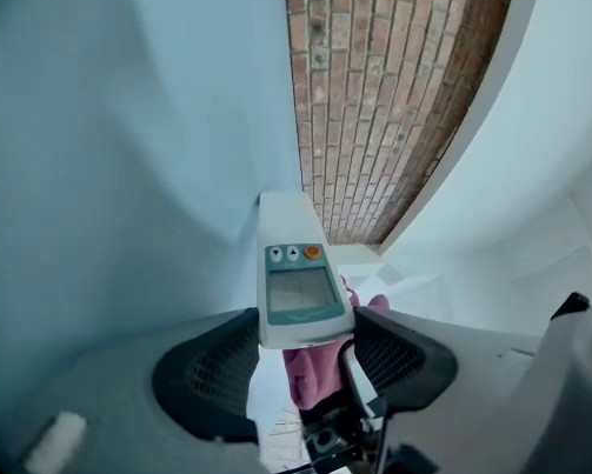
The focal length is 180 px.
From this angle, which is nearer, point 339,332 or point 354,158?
point 339,332

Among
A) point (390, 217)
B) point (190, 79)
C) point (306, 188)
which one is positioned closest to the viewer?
point (190, 79)

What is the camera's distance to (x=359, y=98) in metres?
0.477

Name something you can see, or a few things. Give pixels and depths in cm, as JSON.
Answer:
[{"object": "remote control", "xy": [301, 280], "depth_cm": 10.5}]

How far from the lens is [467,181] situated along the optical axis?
0.605 metres

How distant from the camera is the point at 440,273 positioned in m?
1.369

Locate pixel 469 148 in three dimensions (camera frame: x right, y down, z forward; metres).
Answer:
(0.651, -0.324, 0.451)

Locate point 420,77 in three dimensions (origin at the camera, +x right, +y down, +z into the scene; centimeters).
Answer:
(40.0, -51.7, 36.7)

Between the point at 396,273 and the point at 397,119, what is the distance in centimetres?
128.8

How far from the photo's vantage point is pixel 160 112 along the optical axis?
0.212 feet

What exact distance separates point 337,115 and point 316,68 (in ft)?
0.602

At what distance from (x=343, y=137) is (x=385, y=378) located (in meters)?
0.739

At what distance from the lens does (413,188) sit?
0.865 metres

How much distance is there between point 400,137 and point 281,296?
0.791 meters

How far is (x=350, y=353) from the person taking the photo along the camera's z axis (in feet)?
0.446

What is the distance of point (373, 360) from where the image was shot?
7.2 cm

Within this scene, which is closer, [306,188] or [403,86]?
[403,86]

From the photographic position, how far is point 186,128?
8.6 cm
